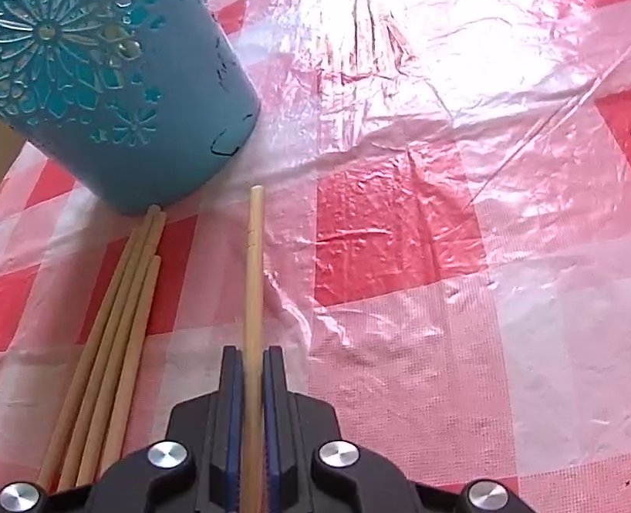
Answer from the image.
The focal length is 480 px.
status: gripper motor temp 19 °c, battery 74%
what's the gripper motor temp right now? the gripper motor temp is 19 °c.
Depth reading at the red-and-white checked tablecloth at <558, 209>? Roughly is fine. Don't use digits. thirteen centimetres
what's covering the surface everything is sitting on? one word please tablecloth
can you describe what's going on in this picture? a black gripper is holding a thin wooden stick upright in the view, over a shiny red and white checked tablecloth. a few more wooden sticks lie to the left, near a blue container decorated with flower patterns.
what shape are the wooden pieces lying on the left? long, thin rods
